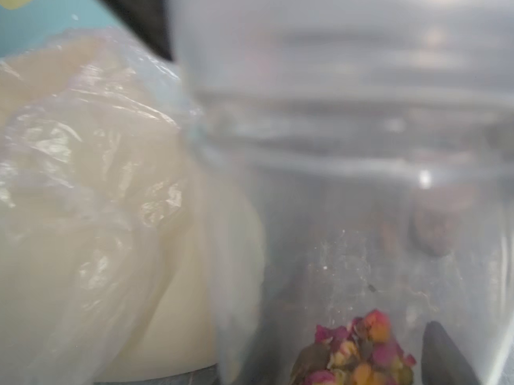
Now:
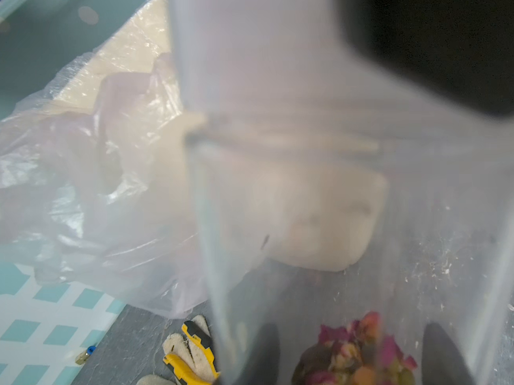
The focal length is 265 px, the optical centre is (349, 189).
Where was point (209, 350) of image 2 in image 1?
hidden
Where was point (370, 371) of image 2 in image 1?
on the gripper
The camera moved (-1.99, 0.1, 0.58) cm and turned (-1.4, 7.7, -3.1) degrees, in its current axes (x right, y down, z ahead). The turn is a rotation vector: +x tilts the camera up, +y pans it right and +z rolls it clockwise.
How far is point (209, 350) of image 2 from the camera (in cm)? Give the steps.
In image 1: hidden, so can't triangulate
Depth ≈ 33.2 cm
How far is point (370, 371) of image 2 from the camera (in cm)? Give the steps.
In image 1: it moves with the camera, so can't triangulate
Depth ≈ 6.9 cm
